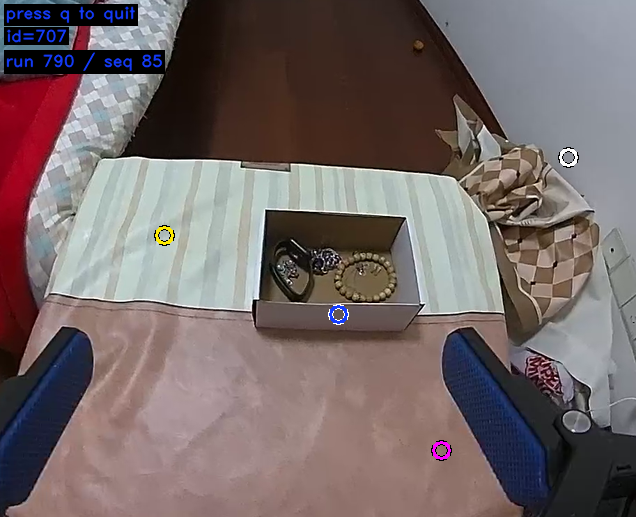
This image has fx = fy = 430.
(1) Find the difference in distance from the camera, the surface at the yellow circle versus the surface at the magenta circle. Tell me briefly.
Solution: The surface at the yellow circle sits 9.9 centimeters further back.
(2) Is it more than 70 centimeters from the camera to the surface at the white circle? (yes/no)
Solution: yes
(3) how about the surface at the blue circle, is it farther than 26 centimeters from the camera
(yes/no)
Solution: yes
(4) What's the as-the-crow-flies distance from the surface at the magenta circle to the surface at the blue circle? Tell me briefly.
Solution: Estimated: 19.7 centimeters.
